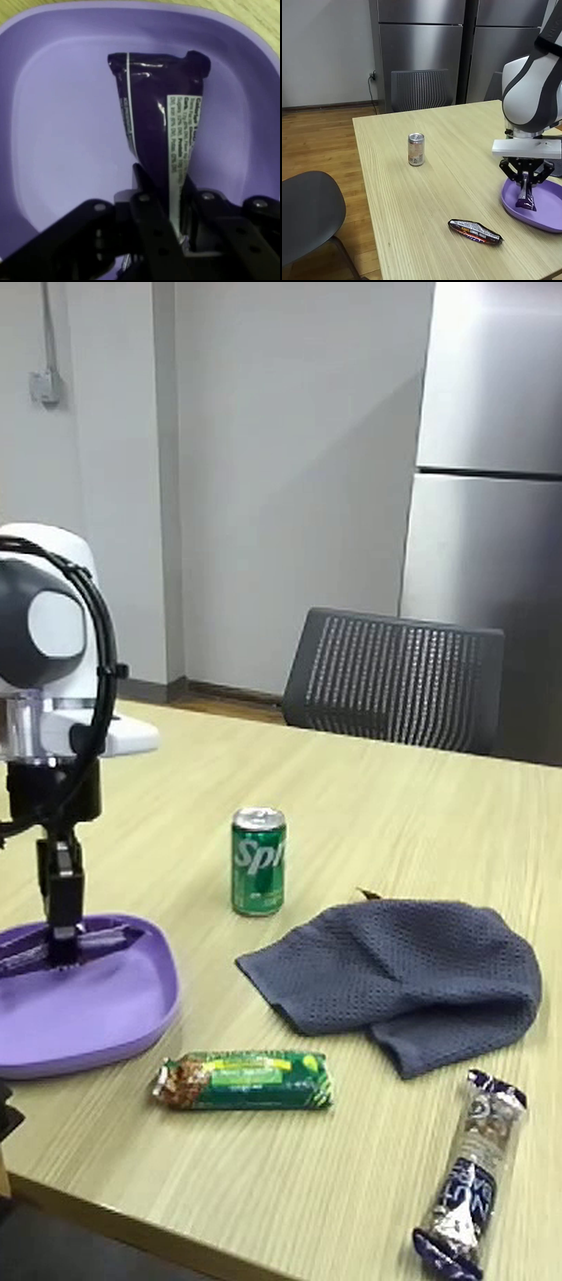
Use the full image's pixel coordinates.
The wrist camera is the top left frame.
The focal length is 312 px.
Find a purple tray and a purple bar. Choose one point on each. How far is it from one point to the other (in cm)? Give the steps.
Purple tray: pixel (64, 128), depth ≈ 21.1 cm
Purple bar: pixel (163, 128), depth ≈ 13.7 cm
Difference across the image ≈ 5.3 cm
Depth difference = 21.1 − 13.7 = 7.4 cm
Total distance = √(difference across the image² + depth difference²) = √(5.3² + 7.4²) = 9.1 cm
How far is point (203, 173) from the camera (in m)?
0.191
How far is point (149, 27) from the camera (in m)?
0.168
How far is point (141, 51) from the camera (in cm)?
18.2
